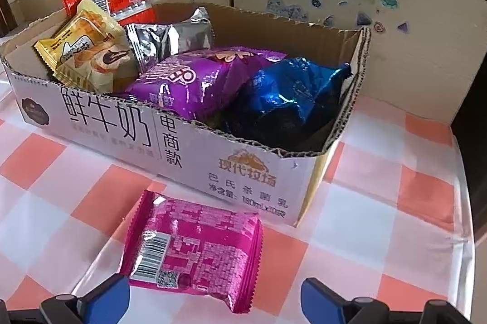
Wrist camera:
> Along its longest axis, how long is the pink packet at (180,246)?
8.5 cm.
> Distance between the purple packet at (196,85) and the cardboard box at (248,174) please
6.8 cm.
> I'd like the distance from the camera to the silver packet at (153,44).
25.7 cm.
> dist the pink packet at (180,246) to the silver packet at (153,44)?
17.2 cm.
